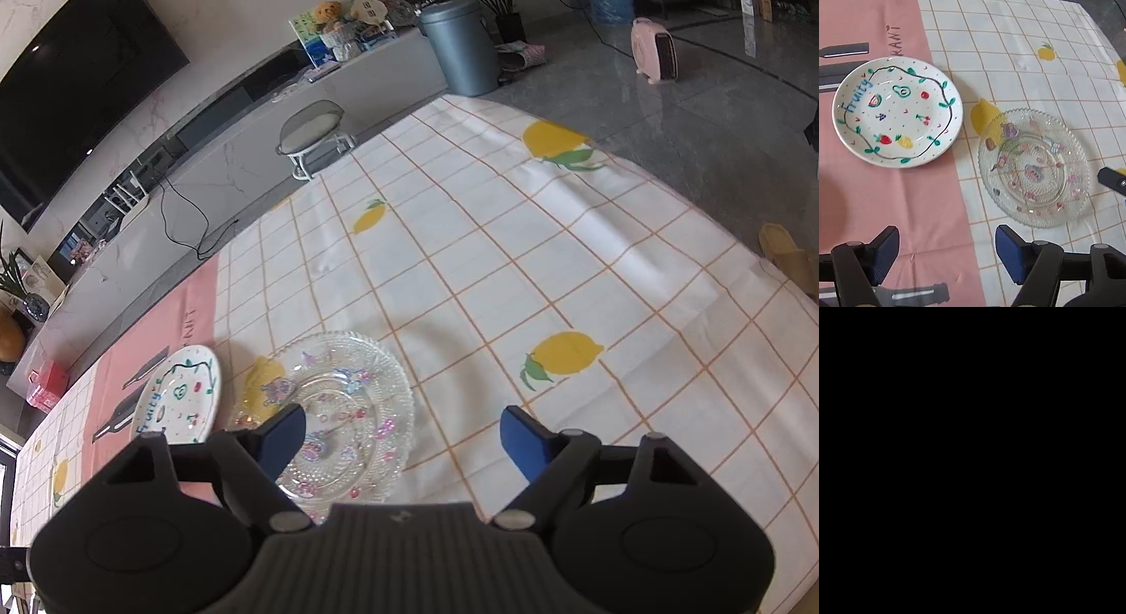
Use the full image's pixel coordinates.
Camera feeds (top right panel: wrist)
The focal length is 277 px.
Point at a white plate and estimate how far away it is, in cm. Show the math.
Pixel: (898, 111)
Edges: (831, 109), (962, 114)
Size in pixels = √((962 − 831)² + (114 − 109)²) = 131 px
Physical size ≈ 14.7 cm
Distance = focal length × physical size / size in pixels = 277 × 14.7 / 131 = 31.1 cm
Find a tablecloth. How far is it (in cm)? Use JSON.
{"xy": [1019, 41], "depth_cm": 40.1}
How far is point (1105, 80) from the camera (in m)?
0.415
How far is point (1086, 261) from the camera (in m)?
0.086
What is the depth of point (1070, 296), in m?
0.268
